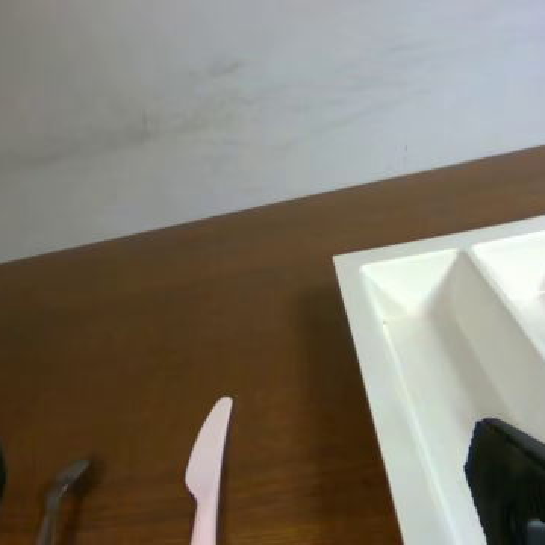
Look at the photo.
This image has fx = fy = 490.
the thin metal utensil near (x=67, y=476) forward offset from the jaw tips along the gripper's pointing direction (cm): 15
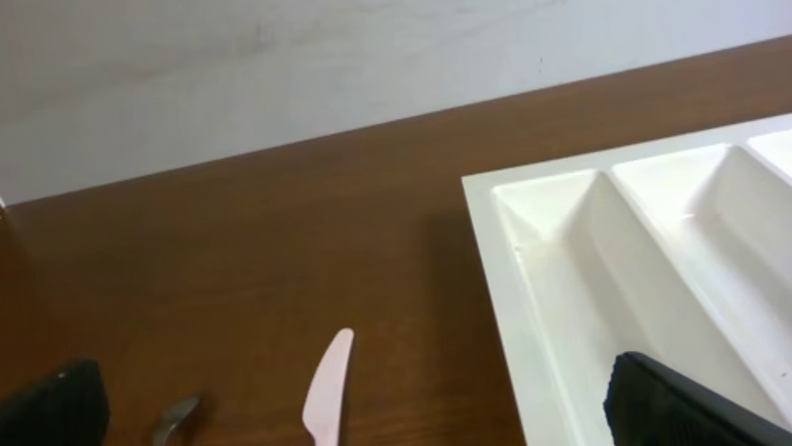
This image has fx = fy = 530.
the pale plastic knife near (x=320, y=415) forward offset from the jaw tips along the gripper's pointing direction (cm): 14
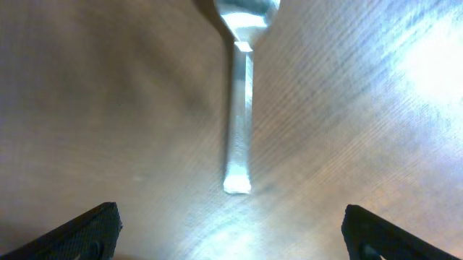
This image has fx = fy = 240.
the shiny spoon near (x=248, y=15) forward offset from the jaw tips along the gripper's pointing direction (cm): 6
